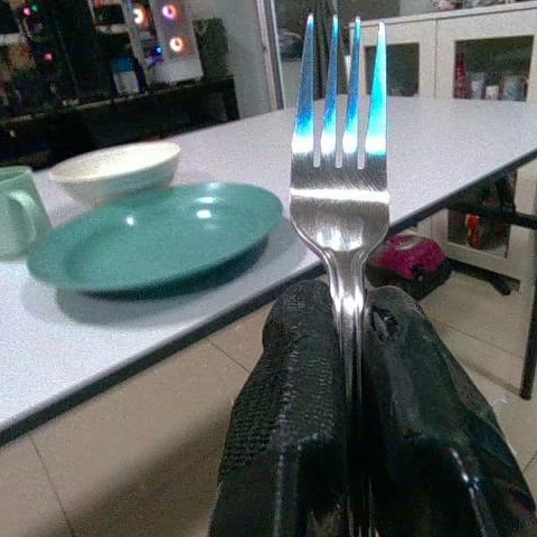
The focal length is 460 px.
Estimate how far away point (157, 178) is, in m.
0.496
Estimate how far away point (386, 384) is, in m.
0.064
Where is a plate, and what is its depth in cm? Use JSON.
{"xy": [148, 239], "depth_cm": 44.1}
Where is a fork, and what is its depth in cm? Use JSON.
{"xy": [337, 195], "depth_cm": 11.7}
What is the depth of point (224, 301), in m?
0.337
